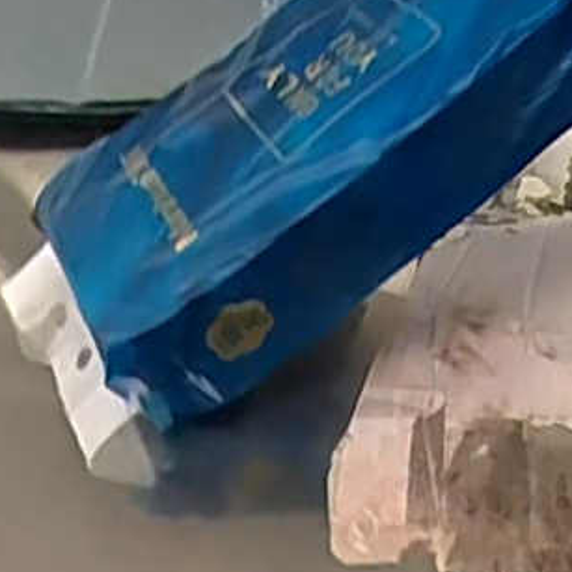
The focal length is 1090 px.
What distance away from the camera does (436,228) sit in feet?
2.705

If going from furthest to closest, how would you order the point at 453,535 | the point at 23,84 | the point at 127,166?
the point at 23,84 → the point at 127,166 → the point at 453,535

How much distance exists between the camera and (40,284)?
863mm

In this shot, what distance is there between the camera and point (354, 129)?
0.747 metres

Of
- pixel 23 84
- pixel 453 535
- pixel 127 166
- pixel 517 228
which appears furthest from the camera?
pixel 23 84

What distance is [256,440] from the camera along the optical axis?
83.3 cm

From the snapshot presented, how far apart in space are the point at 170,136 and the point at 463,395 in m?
0.295

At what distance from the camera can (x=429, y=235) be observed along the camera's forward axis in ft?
2.715

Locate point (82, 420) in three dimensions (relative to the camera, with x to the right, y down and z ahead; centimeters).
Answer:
(-14.7, 9.7, 80.0)

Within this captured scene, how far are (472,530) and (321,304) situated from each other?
19.1 centimetres

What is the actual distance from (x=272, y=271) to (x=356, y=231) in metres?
0.070

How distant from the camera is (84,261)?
0.768 meters

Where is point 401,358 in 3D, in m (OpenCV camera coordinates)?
(0.091, 0.057, 0.852)

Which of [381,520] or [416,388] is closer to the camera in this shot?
[381,520]

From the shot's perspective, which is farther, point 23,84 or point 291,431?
point 23,84

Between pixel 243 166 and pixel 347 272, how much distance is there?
4.25 inches

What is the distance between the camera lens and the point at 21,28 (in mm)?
1321

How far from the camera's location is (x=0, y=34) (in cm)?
133.7

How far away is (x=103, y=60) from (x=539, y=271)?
62.1 centimetres

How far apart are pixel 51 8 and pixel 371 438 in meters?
0.741

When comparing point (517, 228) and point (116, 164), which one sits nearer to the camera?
point (116, 164)

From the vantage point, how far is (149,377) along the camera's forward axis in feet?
2.471

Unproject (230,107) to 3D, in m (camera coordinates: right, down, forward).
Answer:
(-0.042, -0.134, 0.814)
